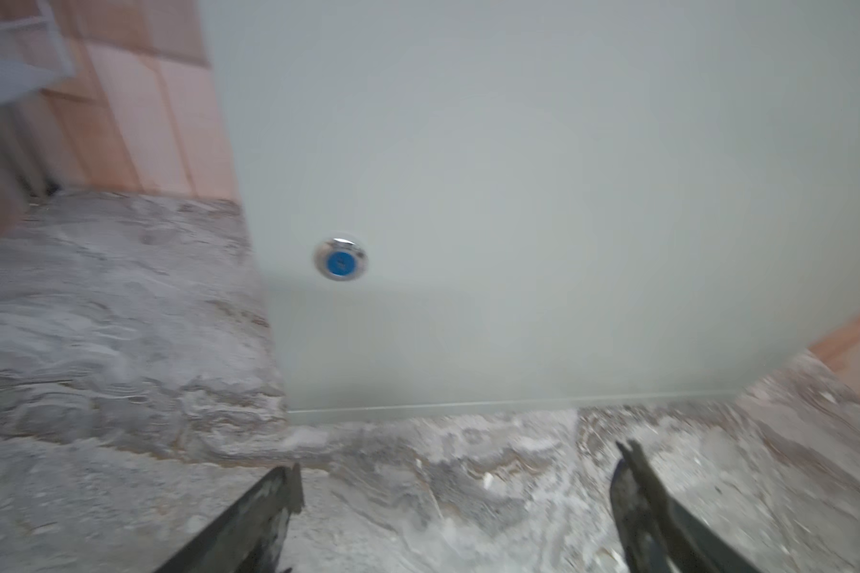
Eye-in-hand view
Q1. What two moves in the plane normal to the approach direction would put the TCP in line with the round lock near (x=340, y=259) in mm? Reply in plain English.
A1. The horizontal and vertical correction to target the round lock near (x=340, y=259) is 57 millimeters to the left and 26 millimeters up.

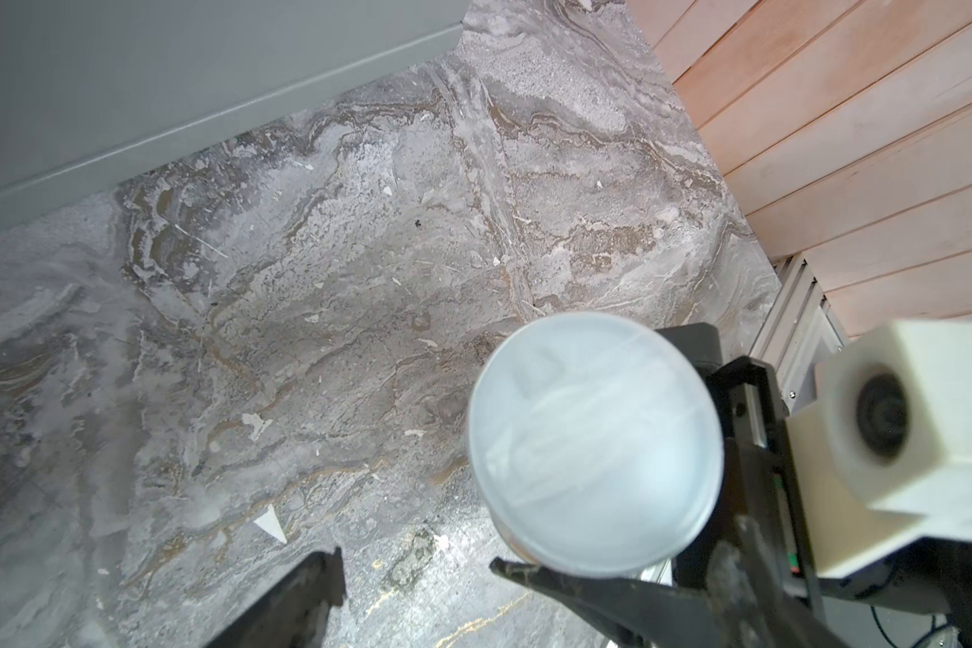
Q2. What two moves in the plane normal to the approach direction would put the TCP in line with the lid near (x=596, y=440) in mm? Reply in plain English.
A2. The horizontal and vertical correction to target the lid near (x=596, y=440) is 23 millimeters to the right and 18 millimeters up.

